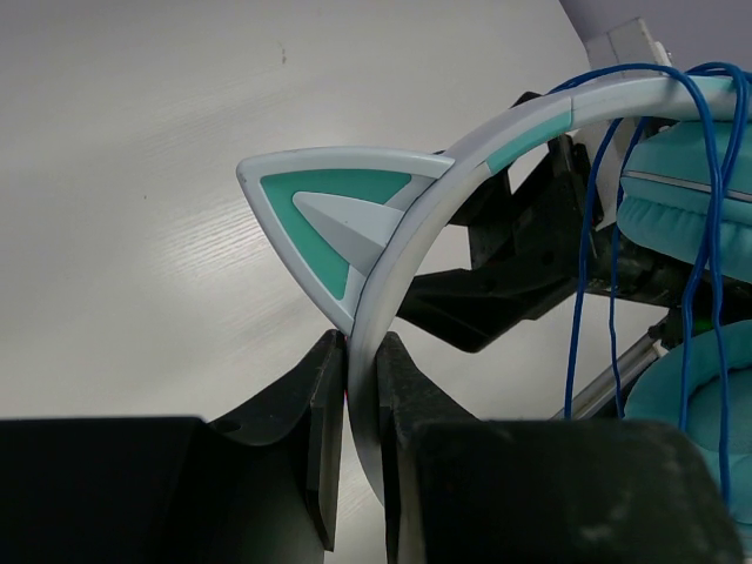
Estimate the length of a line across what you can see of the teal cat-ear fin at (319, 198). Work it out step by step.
Physical size ≈ 3.8 cm
Endpoints: (253, 158), (388, 240)
Size in pixels = √((388 - 253)² + (240 - 158)²) = 158 px
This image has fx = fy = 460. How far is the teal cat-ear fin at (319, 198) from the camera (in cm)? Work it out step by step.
Distance = focal length × physical size / size in pixels = 460 × 3.8 / 158 = 11.1 cm
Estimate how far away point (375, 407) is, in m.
0.125
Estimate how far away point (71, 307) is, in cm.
38.8
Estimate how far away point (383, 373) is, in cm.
10.5
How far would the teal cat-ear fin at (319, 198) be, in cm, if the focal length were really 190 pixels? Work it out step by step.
Distance = focal length × physical size / size in pixels = 190 × 3.8 / 158 = 4.6 cm
